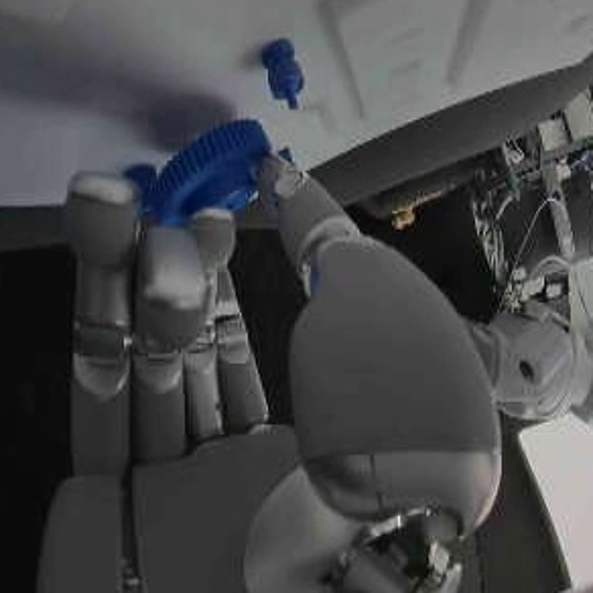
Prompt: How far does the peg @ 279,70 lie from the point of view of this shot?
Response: approx. 0.087m

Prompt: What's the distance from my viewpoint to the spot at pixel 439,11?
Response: approx. 0.080m

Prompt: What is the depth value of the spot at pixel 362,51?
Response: approx. 0.097m

